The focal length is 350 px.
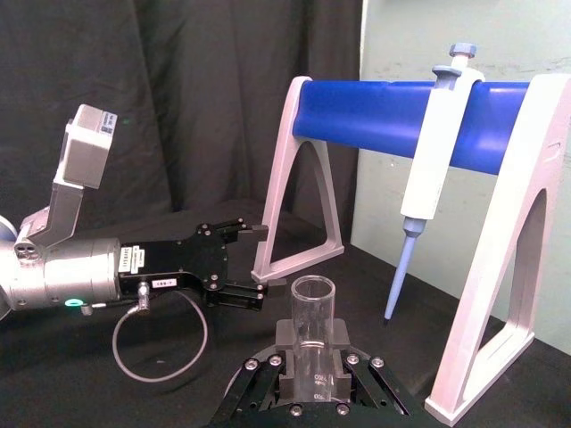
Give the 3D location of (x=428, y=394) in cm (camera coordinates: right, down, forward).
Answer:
(14.1, 17.6, 34.0)

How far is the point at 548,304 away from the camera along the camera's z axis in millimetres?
646

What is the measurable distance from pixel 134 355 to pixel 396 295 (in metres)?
0.28

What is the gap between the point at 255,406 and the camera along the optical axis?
0.12 m

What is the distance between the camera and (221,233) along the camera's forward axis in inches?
14.58

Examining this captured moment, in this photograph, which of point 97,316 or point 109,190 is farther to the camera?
point 109,190

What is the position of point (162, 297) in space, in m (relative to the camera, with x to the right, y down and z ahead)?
(-0.164, 0.112, 0.472)

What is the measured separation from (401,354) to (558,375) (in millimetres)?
149

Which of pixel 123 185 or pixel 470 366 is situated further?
pixel 123 185

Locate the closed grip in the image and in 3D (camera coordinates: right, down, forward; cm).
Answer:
(287,385), at (0.1, 6.4, 13.1)

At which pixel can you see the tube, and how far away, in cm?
(312, 313), 13.5 cm

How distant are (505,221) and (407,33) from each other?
2.050 feet

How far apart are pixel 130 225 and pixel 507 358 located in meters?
0.65

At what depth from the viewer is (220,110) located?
0.74 metres

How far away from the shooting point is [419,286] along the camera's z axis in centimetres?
49.6

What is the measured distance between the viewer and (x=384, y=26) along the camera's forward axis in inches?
30.53

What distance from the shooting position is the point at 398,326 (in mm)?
423

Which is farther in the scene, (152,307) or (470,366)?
(152,307)

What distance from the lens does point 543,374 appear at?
34.7cm
